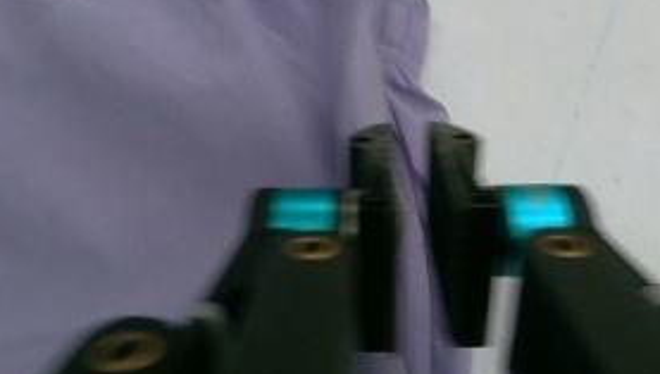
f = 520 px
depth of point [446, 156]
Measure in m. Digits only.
0.097
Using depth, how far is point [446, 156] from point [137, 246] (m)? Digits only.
0.113
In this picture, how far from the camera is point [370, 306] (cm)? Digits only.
8.6
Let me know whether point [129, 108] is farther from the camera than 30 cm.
no
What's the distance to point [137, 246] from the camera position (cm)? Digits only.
17.0
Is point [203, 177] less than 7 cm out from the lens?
no
